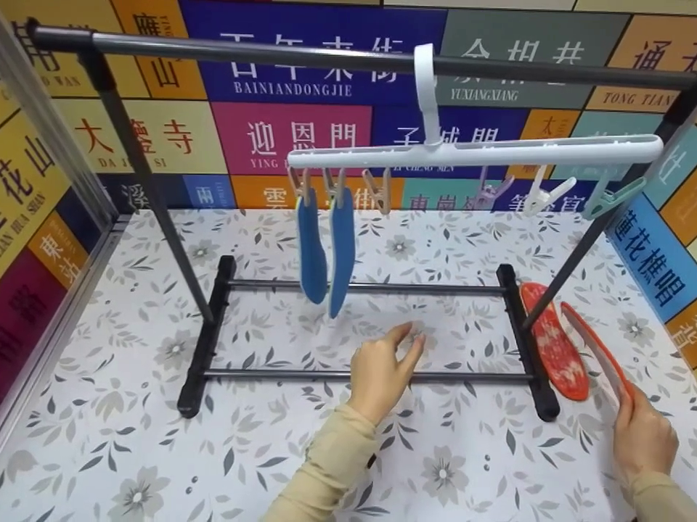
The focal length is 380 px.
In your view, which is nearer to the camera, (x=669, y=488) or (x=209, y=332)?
(x=669, y=488)

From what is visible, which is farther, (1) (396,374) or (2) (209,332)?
(2) (209,332)

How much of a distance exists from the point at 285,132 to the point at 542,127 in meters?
0.530

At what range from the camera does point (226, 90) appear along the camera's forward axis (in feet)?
2.387

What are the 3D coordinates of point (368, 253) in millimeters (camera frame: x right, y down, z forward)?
(46, -15, 838)

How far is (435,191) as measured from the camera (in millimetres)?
915

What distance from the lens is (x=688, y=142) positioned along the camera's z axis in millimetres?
746

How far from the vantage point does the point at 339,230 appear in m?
0.528

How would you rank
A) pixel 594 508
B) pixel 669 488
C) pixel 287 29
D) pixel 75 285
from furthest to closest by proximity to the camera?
pixel 75 285 > pixel 287 29 > pixel 594 508 > pixel 669 488

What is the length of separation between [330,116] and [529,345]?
0.579m

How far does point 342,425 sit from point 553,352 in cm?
45.0

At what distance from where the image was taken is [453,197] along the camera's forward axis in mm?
928

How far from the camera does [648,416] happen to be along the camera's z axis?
48.4cm

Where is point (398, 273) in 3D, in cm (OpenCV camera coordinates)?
(10.7, 2.7, 80.5)

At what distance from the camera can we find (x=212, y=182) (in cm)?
89.3

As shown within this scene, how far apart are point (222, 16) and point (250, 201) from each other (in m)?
0.392

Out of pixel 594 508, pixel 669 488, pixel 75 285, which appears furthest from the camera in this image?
pixel 75 285

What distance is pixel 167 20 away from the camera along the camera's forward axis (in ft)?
2.071

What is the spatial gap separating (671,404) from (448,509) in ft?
1.442

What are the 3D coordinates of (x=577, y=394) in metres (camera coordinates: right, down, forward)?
(0.389, 0.226, 0.630)

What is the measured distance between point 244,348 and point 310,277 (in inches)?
7.65

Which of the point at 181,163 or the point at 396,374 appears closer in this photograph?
the point at 396,374

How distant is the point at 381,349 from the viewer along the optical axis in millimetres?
470
